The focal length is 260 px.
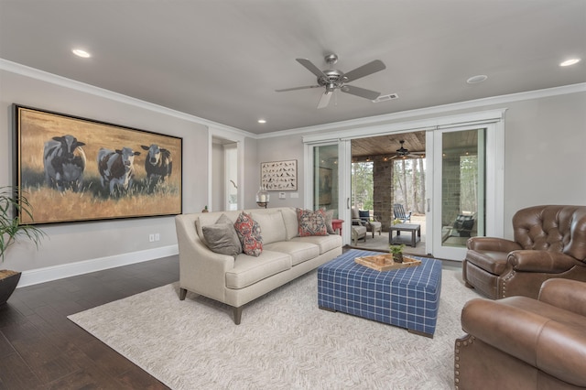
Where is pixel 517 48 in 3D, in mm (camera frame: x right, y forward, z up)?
(2320, 2717, 1507)

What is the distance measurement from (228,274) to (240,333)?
0.50 metres

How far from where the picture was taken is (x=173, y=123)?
4840 mm

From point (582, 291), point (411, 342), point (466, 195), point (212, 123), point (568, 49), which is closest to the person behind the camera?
point (582, 291)

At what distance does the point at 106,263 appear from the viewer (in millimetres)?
3893

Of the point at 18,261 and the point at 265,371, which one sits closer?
the point at 265,371

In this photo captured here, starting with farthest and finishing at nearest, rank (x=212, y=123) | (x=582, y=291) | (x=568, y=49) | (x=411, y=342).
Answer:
1. (x=212, y=123)
2. (x=568, y=49)
3. (x=411, y=342)
4. (x=582, y=291)

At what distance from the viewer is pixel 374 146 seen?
7238 mm

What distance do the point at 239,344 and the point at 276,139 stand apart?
508 cm

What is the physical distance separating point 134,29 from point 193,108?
7.45 ft

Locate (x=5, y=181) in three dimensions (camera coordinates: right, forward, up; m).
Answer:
(-3.33, 3.04, 0.15)

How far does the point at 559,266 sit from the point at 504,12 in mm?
2299

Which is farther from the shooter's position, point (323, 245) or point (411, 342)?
point (323, 245)

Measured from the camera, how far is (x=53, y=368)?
174cm

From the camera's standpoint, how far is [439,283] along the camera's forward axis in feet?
7.88

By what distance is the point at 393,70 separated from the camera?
3207 mm

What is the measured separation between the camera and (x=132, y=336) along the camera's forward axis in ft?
7.02

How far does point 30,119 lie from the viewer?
3164 millimetres

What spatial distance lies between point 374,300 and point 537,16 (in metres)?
2.78

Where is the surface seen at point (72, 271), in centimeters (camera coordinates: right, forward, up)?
(-298, 356, -103)

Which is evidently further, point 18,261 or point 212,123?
point 212,123

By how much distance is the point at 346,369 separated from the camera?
1740 millimetres

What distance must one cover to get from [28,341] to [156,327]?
895 mm
